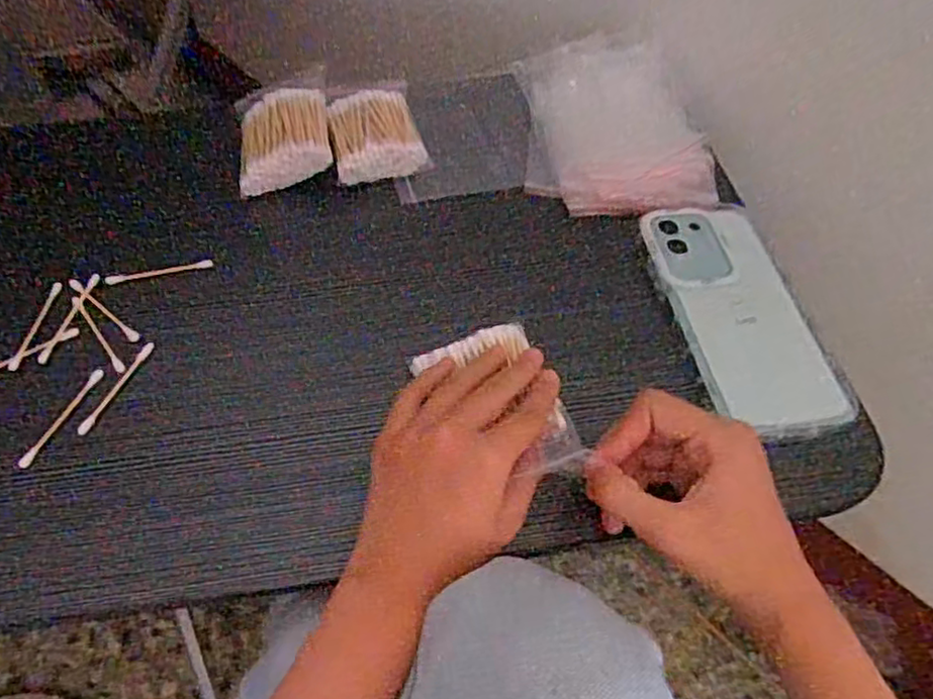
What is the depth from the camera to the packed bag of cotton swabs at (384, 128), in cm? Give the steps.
Edge pixels: (369, 86), (385, 179)
Actual span across the line of sight ≈ 6.8 cm
Span in the image = √((385 - 369)² + (179 - 86)²) = 94 px
Focal length ≈ 660 px
Distance from the camera = focal length × actual span / span in the image = 660 × 6.8 / 94 = 47.7 cm
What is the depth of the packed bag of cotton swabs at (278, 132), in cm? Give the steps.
Edge pixels: (322, 68), (242, 197)
Actual span across the line of sight ≈ 11.1 cm
Span in the image = √((322 - 242)² + (197 - 68)²) = 152 px
Distance from the camera = focal length × actual span / span in the image = 660 × 11.1 / 152 = 48.2 cm
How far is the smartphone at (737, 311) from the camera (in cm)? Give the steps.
Edge pixels: (665, 210), (802, 436)
Actual span across the line of sight ≈ 16.1 cm
Span in the image = √((802 - 665)² + (436 - 210)²) = 264 px
Distance from the camera = focal length × actual span / span in the image = 660 × 16.1 / 264 = 40.3 cm
